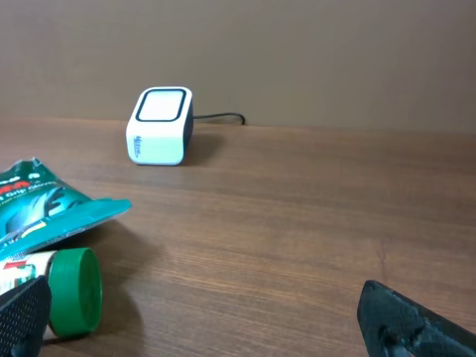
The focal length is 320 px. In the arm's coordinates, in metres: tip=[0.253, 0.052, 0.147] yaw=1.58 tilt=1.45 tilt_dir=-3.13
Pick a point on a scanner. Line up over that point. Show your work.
Scanner: pixel (160, 126)
Going straight down, the gripper lands: below the picture
Offset right in the picture: about -0.074 m
Offset up in the picture: about 0.380 m
Picture right, in the arm's axes = (cos(yaw), sin(yaw)) = (cos(1.58), sin(1.58)) = (-0.009, 1.000)
Picture up, in the arm's axes = (-sin(yaw), cos(yaw)) = (-1.000, -0.009)
Move = offset right * picture right + offset up * picture up = -0.074 * (-0.009, 1.000) + 0.380 * (-1.000, -0.009) = (-0.379, -0.077) m
New position = tip + move = (0.253, 0.052) + (-0.379, -0.077) = (-0.126, -0.025) m
Distance to move = sqrt((-0.379)^2 + (-0.077)^2) = 0.387 m
Lined up before the move (within 0.02 m)? 0.387 >= 0.02, so no
